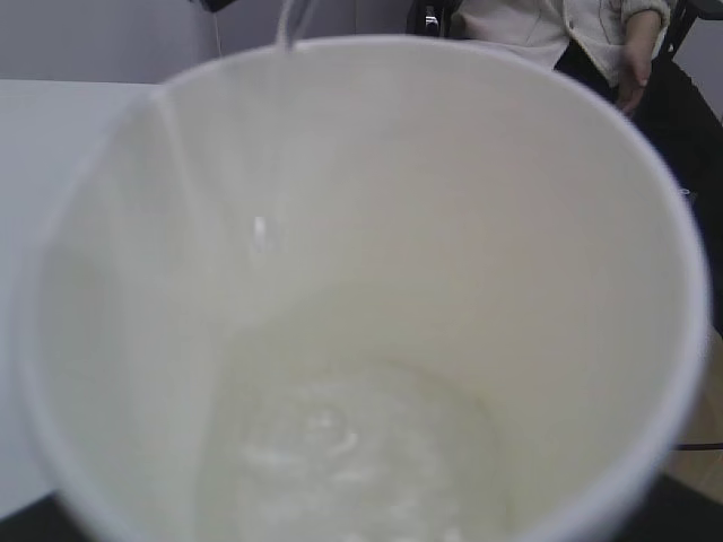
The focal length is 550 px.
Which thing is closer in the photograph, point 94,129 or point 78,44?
point 94,129

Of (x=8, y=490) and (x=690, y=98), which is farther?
(x=690, y=98)

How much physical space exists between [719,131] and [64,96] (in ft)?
3.512

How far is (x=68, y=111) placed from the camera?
529 mm

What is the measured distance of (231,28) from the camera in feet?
4.247

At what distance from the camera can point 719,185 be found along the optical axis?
1032 mm

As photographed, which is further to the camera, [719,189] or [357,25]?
[357,25]

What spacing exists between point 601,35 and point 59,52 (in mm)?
946

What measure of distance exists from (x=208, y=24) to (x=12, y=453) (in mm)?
1135

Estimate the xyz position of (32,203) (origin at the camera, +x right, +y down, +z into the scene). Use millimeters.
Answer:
(-242, -36, 412)

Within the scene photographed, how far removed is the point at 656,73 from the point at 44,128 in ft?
3.506

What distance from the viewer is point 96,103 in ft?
1.779

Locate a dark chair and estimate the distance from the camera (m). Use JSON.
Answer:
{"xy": [680, 25], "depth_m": 1.035}

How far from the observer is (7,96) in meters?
0.552

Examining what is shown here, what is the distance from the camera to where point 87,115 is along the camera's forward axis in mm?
524

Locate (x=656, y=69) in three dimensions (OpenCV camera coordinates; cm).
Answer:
(57.3, -35.6, 108.9)

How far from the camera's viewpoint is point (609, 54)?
1.095m

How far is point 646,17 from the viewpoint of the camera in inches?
40.38
